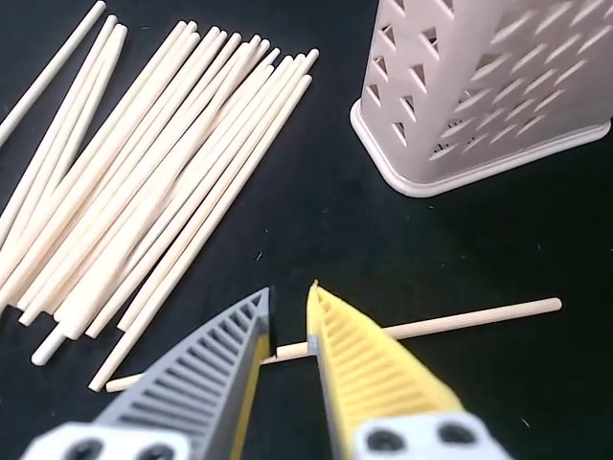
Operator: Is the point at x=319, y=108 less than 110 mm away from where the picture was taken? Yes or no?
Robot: no
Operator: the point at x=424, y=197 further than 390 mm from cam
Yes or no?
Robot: no
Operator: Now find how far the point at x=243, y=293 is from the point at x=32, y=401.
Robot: 91 mm
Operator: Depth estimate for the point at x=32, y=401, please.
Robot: 168 mm
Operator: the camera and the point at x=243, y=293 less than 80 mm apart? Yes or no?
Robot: no
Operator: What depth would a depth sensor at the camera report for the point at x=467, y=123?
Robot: 180 mm
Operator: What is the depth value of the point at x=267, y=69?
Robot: 258 mm
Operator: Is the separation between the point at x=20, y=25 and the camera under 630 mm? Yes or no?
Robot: yes
